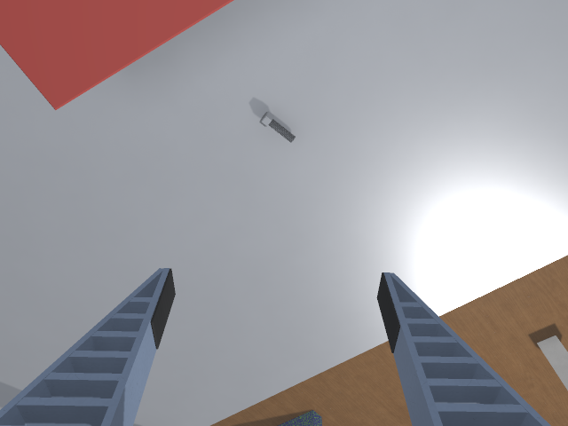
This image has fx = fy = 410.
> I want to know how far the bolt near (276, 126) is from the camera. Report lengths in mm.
Around 295 mm
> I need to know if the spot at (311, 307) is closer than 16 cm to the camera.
No
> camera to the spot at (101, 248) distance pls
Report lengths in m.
Around 0.361 m
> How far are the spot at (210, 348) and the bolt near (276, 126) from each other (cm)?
Around 25.5 cm
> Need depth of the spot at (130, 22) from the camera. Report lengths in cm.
Around 18.6 cm
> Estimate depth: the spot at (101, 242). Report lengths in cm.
Around 35.8 cm
